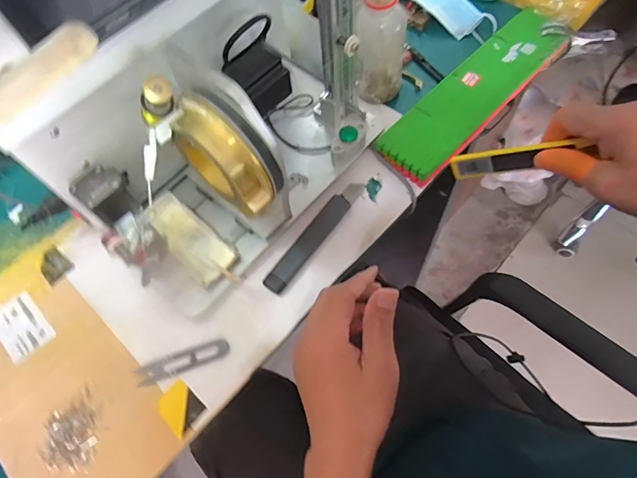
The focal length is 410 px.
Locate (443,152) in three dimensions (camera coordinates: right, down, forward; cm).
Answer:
(15.6, -10.8, 51.2)

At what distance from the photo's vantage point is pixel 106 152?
0.441 m

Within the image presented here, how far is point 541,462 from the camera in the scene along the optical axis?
32.8cm

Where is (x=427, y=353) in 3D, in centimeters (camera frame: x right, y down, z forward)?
(15.2, 16.1, 57.5)

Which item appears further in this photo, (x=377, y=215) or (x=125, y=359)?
(x=377, y=215)

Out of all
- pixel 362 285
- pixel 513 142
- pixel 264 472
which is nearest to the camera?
pixel 362 285

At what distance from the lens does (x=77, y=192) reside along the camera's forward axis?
41.7cm

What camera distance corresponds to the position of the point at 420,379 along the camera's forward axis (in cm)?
54.4

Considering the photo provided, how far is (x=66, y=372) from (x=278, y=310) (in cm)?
23.7

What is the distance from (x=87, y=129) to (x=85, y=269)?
172mm

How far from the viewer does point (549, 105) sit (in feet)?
3.137

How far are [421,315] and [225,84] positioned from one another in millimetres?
474

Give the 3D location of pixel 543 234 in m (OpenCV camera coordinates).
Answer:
(0.681, -0.014, 1.242)

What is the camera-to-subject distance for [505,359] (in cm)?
70.0

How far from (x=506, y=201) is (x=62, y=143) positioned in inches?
47.13

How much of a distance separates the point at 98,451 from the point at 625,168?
1.739 feet

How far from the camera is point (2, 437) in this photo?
407 millimetres

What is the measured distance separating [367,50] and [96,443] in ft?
1.734

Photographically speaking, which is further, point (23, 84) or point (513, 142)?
point (513, 142)

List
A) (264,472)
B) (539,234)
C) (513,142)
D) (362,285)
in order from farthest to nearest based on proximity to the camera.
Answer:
(539,234) → (513,142) → (264,472) → (362,285)

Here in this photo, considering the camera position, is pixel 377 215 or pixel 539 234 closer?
pixel 377 215

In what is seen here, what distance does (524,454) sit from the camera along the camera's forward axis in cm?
35.3

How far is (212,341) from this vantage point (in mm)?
442
